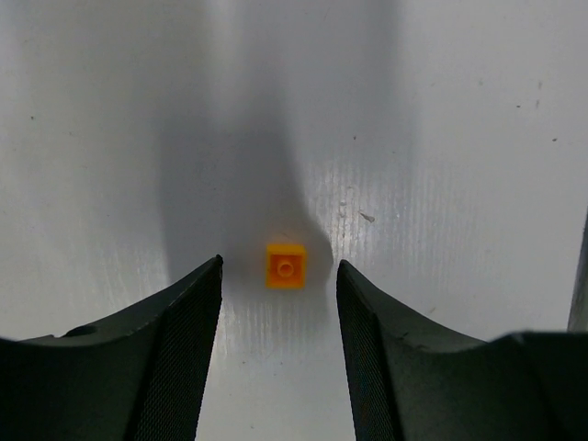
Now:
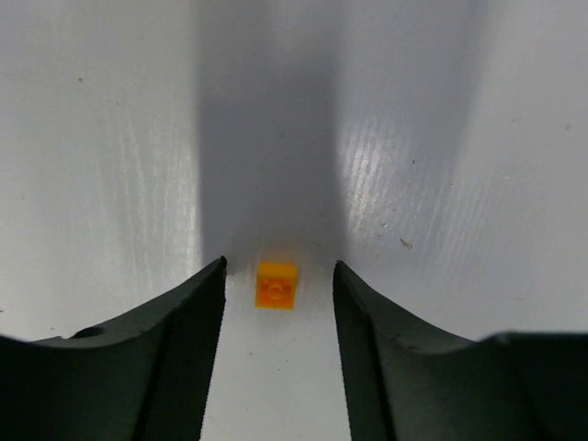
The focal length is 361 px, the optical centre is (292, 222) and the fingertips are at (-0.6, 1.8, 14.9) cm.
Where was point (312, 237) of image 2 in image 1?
[278, 227]
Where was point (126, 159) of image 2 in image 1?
[85, 183]
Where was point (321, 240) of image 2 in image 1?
[287, 228]
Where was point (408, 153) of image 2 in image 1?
[349, 133]
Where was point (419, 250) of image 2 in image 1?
[381, 221]
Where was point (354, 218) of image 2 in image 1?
[313, 201]
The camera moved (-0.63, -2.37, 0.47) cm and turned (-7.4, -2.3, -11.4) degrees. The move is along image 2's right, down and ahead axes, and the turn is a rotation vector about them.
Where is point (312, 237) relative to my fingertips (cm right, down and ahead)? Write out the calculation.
In image 1: (278, 227)
Lens distortion: small
Corrected for the turn = (278, 227) rotated by (7.4, 2.3, 11.4) degrees = (296, 179)
Shift in y = 179 - 237 = -58 px
Pixels from centre = 179 - 222 = -43 px
Depth = (focal length * move down - pixels from centre * move ahead) / shift = (361 * (-2.37) - (-43) * 0.47) / (-58) = (-855.57 - (-20.21)) / (-58) = -835.36 / (-58) = 14.4 cm
Right of the camera = (x - centre x) * depth / focal length = (312 - 292) * 14.4 / 361 = 0.8 cm
Down from the camera = (y - centre y) * depth / focal length = (237 - 222) * 14.4 / 361 = 0.6 cm
From the fingertips = (right, down, depth) - fingertips = (0.8, 0.6, 14.4) - (-0.6, 1.8, 14.9) = (1.4, -1.2, -0.5) cm
Between the fingers? maybe
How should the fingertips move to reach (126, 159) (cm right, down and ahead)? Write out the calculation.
In image 1: (85, 183)
Lens distortion: small
Corrected for the turn = (85, 183) rotated by (7.4, 2.3, 11.4) degrees = (114, 97)
Shift in y = 97 - 159 = -62 px
Pixels from centre = 97 - 222 = -125 px
Depth = (focal length * move down - pixels from centre * move ahead) / shift = (361 * (-2.37) - (-125) * 0.47) / (-62) = (-855.57 - (-58.75)) / (-62) = -796.82 / (-62) = 12.9 cm
Right of the camera = (x - centre x) * depth / focal length = (126 - 292) * 12.9 / 361 = -5.9 cm
Down from the camera = (y - centre y) * depth / focal length = (159 - 222) * 12.9 / 361 = -2.3 cm
From the fingertips = (right, down, depth) - fingertips = (-5.9, -2.3, 12.9) - (-0.6, 1.8, 14.9) = (-5.3, -4.1, -2.0) cm
Between the fingers? no
